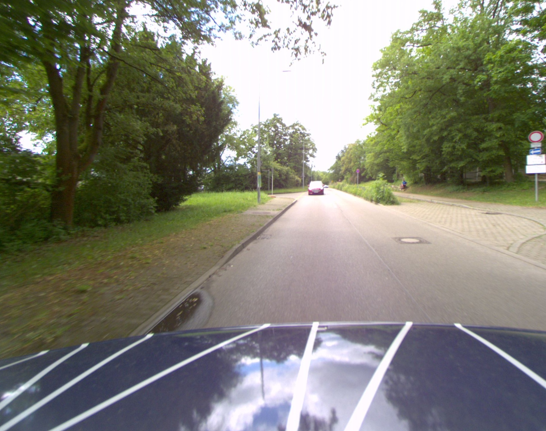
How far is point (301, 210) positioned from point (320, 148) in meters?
59.5

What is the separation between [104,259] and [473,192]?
2284 cm

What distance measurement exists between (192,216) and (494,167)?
19418mm

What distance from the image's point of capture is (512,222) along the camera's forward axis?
365 inches

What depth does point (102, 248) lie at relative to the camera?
687cm

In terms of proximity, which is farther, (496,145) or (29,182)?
(496,145)

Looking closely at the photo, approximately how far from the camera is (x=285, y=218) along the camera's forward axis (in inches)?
493

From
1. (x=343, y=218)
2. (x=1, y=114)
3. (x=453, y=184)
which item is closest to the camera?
(x=1, y=114)

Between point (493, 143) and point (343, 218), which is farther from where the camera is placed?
point (493, 143)

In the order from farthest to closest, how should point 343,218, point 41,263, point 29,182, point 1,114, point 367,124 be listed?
point 367,124 > point 343,218 > point 29,182 > point 41,263 > point 1,114

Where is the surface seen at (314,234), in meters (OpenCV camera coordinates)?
(1.40, 0.59, 8.93)

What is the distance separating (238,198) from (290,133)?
123ft

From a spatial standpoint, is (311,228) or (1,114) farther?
(311,228)

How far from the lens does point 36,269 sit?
5702 millimetres

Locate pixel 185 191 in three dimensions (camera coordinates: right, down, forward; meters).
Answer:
(-3.95, -1.18, 13.69)

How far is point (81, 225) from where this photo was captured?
8.72 m

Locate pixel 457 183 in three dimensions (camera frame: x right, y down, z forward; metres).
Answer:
(16.41, -2.73, 22.08)

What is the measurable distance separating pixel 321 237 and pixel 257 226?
2.49 m

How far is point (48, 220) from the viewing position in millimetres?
7785

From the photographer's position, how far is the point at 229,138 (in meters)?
34.3

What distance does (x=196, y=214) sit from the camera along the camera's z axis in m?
12.6

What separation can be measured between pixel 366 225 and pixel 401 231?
1.66 metres

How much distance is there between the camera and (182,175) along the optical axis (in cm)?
1340
